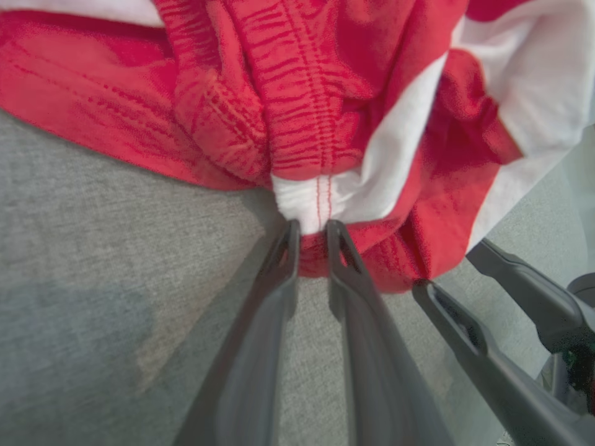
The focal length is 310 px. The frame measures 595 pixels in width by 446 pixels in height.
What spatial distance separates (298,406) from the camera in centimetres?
9.9

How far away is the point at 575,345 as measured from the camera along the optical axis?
0.136 m

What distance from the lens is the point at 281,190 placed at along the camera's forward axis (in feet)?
0.315

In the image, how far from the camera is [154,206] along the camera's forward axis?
0.086m

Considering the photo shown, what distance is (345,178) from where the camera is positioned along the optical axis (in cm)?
9.9

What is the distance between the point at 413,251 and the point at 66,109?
0.123m

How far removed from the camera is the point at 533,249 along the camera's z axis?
0.227m

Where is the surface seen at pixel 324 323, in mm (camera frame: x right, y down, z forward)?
(10, 36, 109)

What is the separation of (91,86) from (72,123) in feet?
0.036

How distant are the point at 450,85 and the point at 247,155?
6.4 centimetres

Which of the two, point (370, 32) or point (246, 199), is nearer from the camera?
point (370, 32)

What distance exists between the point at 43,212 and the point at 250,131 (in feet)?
0.182

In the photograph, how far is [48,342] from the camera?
69 millimetres

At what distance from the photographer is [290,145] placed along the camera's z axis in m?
0.088

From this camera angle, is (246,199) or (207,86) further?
(246,199)

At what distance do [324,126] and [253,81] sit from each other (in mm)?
24

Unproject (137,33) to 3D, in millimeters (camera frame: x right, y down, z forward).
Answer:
(-47, -55, 85)

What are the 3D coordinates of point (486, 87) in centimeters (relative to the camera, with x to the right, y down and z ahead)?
(5.8, -4.2, 8.8)

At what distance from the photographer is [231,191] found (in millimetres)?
101

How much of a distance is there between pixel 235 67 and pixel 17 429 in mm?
101
